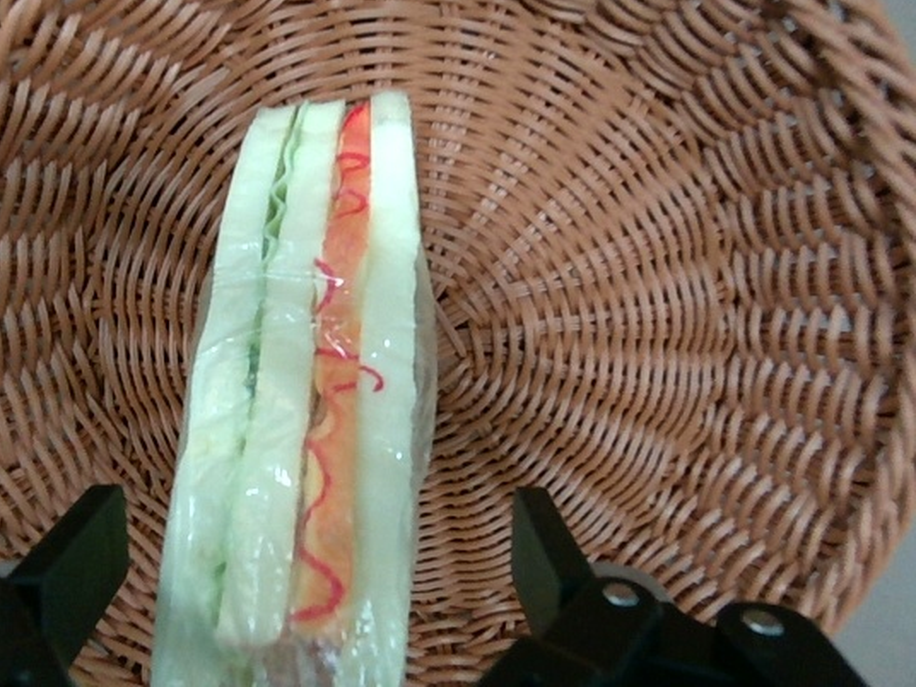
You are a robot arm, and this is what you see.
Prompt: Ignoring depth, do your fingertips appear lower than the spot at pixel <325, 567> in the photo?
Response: no

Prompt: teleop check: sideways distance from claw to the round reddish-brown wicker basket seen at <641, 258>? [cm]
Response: right: 9.7

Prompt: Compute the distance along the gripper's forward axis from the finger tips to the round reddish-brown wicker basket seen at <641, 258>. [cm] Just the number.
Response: 5.5

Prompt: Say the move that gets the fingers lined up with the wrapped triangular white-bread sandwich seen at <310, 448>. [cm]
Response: left: 0.1, then up: 2.4

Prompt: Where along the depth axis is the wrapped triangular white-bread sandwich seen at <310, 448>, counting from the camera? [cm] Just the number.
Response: 13.4

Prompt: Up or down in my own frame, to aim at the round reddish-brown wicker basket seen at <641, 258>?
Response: up

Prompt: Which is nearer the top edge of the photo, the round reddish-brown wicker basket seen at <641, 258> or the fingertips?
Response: the round reddish-brown wicker basket seen at <641, 258>

